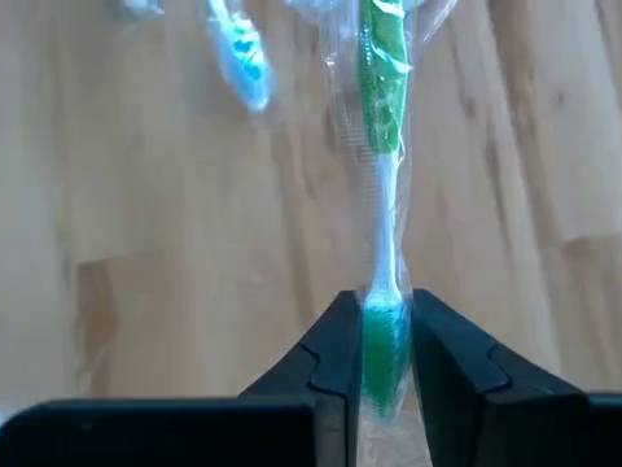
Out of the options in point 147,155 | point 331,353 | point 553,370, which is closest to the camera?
point 331,353

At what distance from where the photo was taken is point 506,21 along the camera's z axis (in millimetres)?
163

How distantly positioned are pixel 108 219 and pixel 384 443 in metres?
0.13

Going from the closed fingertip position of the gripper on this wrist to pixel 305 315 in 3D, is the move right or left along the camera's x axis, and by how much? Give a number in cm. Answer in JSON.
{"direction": "left", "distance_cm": 2.3}

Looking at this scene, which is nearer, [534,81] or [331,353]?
[331,353]

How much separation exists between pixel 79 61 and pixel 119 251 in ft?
0.26

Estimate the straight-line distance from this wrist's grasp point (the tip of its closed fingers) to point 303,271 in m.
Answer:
0.06

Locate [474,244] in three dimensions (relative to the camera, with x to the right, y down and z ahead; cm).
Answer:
(6.2, 0.4, 15.5)

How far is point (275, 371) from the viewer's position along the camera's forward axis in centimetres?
6.6

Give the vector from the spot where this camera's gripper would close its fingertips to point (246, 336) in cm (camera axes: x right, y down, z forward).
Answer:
(-4.4, 2.0, 5.1)

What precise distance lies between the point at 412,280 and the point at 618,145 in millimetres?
98

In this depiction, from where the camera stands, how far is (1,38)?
180mm

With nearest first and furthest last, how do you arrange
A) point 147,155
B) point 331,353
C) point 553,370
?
point 331,353, point 553,370, point 147,155

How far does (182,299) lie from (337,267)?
0.06m

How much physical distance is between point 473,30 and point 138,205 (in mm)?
150

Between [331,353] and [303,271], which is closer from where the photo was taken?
[331,353]

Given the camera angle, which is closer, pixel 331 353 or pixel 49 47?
pixel 331 353

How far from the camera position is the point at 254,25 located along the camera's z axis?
0.563 feet

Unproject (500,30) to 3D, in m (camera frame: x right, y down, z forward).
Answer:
(0.077, -0.083, 0.163)

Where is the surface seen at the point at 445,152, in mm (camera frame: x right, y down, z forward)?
(52, -32, 160)

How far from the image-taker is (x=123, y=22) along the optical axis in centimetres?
17.6

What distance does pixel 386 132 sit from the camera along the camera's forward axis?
0.09 m

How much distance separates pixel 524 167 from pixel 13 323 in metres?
0.20

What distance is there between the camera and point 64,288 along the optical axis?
6.56 inches

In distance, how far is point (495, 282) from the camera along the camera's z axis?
0.501 feet

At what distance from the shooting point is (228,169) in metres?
0.17

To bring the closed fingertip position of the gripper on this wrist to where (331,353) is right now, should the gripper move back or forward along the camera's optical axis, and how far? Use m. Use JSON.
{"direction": "back", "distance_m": 0.037}
